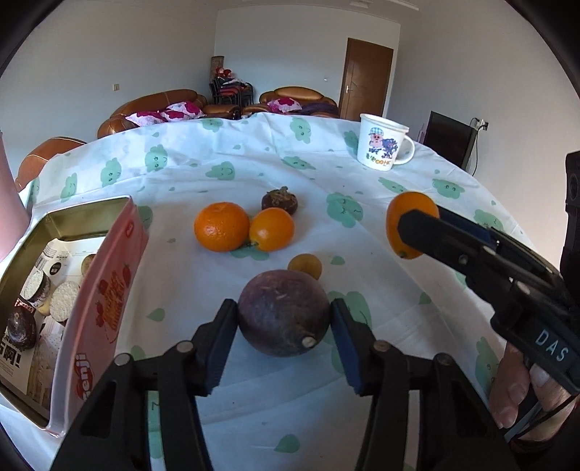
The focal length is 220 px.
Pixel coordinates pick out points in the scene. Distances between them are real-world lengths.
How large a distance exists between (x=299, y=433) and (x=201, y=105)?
13.006ft

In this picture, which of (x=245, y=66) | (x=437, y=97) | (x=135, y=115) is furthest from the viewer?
(x=245, y=66)

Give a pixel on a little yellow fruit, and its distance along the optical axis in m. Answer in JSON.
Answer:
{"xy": [305, 265], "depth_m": 0.158}

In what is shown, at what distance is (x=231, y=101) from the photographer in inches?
129.24

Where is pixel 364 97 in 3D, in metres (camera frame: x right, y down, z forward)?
(1.561, -2.908, 3.358)

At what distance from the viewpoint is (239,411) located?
0.096 metres

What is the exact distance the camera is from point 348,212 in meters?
0.240

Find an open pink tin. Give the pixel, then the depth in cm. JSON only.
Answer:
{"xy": [105, 286], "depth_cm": 11.2}

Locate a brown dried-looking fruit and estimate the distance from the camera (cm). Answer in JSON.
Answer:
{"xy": [280, 200], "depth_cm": 22.0}

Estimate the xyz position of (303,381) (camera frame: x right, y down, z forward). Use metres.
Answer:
(0.012, 0.078, 0.113)

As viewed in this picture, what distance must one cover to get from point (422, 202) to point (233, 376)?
0.482 ft

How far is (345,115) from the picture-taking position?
12.015ft

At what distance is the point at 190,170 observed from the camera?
0.313 metres

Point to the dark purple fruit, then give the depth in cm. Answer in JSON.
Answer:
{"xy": [284, 312], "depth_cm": 9.7}

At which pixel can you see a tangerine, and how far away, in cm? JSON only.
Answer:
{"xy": [221, 226], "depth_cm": 16.9}

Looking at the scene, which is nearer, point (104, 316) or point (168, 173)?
point (104, 316)

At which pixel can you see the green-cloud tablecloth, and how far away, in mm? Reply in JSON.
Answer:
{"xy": [225, 152], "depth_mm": 362}

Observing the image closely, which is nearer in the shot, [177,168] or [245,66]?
[177,168]

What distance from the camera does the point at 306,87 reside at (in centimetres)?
339.1

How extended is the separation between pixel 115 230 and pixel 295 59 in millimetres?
4578

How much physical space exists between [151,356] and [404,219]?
0.166m

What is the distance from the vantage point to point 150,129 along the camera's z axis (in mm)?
320

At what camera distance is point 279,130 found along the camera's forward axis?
389 millimetres
